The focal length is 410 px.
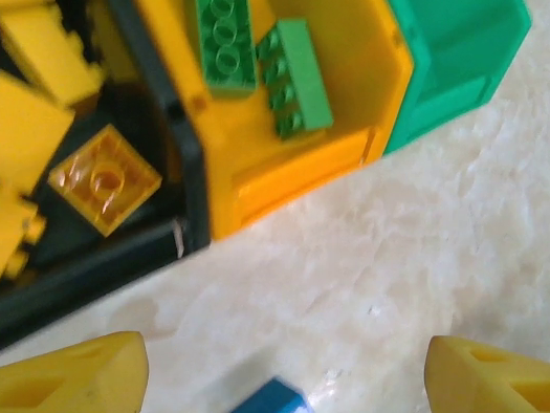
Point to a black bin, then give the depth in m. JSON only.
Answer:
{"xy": [70, 283], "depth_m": 0.166}

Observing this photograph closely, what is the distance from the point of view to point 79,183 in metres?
0.169

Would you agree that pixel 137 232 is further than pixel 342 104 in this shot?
No

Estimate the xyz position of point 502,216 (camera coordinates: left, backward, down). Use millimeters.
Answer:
(-196, -349, 9)

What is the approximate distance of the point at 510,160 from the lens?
0.363m

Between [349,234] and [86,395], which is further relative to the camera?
[349,234]

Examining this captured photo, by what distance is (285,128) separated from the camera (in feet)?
0.796

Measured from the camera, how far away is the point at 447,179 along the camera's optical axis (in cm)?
32.5

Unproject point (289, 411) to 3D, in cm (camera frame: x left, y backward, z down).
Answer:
(-0.8, -21.1, 10.5)

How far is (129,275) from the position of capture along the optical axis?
18.4 cm

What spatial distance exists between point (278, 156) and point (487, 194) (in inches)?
8.20

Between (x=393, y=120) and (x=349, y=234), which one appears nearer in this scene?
(x=393, y=120)

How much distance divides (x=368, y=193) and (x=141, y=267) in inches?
6.53

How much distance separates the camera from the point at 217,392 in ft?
0.747

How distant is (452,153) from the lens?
0.330 metres

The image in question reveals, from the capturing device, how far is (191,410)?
0.723ft

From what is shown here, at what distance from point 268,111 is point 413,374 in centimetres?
20.7

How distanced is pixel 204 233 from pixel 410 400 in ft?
0.657
